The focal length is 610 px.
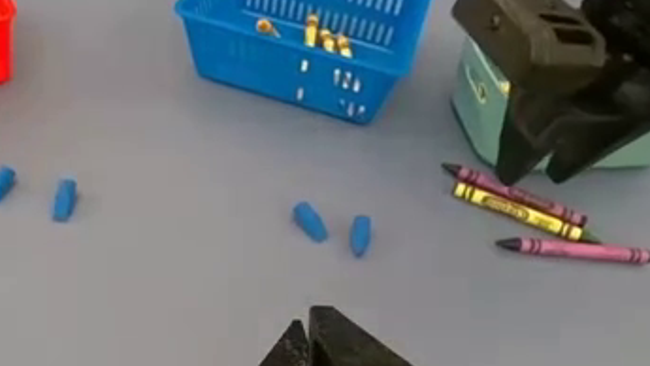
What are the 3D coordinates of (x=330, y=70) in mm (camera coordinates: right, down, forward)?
(2, -69, 390)

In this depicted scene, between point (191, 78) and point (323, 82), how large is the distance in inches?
3.83

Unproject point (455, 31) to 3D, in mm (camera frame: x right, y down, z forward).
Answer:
(101, -120, 521)

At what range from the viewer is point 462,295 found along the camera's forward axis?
35.1 centimetres

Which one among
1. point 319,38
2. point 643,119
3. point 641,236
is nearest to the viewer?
point 643,119

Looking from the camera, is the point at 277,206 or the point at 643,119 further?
the point at 277,206

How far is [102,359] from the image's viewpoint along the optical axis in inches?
11.20

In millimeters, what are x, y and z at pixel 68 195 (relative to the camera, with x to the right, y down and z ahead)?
(-147, 7, 334)

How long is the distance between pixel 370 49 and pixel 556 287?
0.719 feet

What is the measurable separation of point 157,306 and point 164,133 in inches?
5.07

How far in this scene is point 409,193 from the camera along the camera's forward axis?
0.396 m

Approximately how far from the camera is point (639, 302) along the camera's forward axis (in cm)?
37.2

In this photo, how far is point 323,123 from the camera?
0.423m

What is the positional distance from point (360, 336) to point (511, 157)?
0.253 m

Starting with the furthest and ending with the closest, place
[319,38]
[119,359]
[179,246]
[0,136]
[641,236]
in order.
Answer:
1. [319,38]
2. [641,236]
3. [0,136]
4. [179,246]
5. [119,359]

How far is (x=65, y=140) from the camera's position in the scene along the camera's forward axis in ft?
1.223

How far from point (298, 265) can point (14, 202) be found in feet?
0.556

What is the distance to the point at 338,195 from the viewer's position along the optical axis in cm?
38.4

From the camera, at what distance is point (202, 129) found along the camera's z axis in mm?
400

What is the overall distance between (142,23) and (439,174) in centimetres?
24.8

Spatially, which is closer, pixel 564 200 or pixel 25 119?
pixel 25 119

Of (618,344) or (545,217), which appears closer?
(618,344)

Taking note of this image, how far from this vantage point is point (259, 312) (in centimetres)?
32.0
